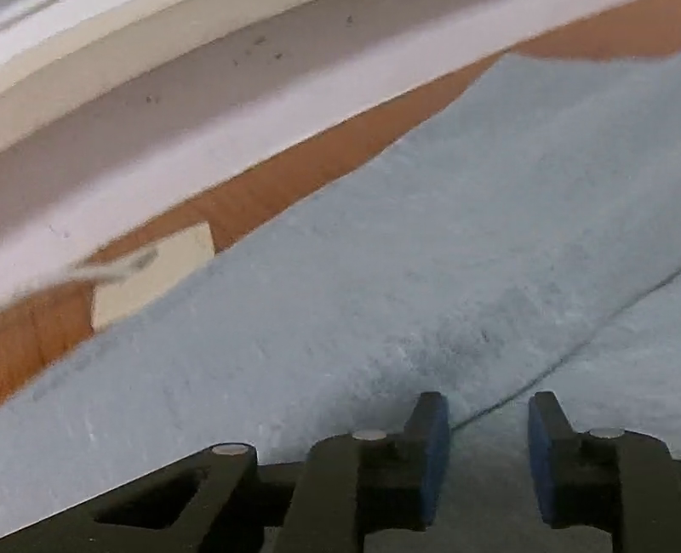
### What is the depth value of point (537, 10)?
426 mm

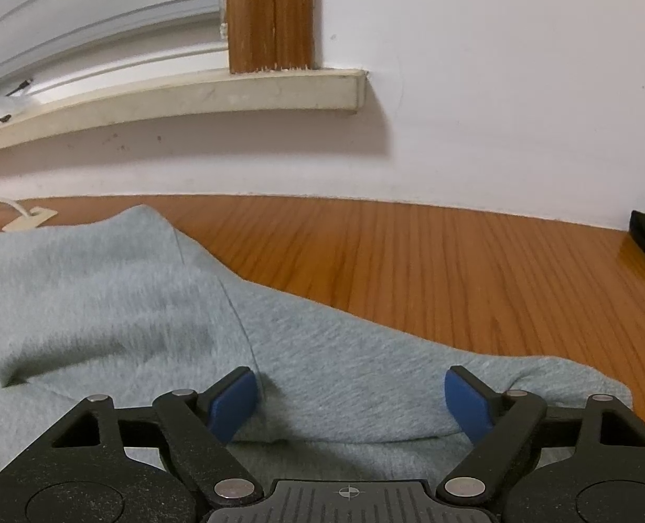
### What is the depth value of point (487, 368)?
134 mm

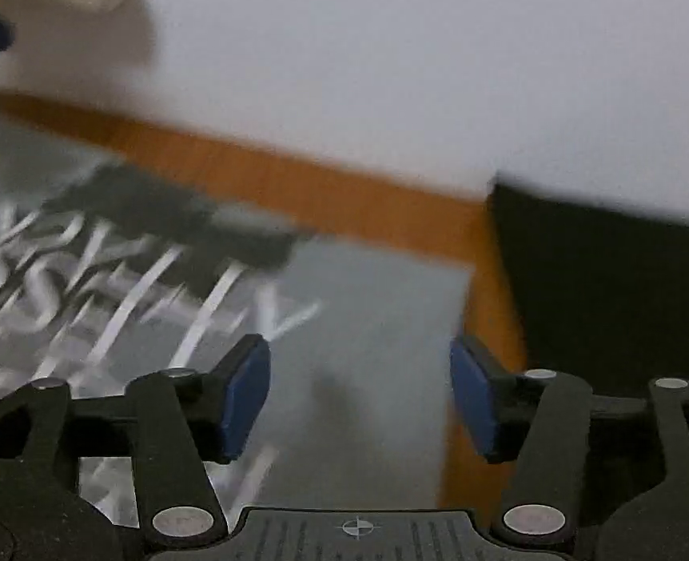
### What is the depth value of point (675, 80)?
342 mm

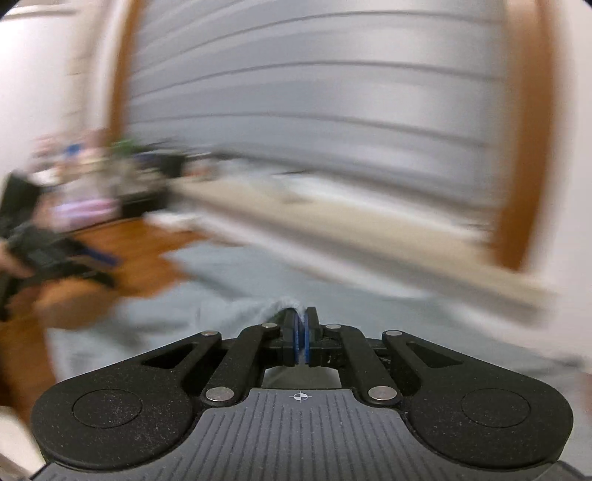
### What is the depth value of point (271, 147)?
568 mm

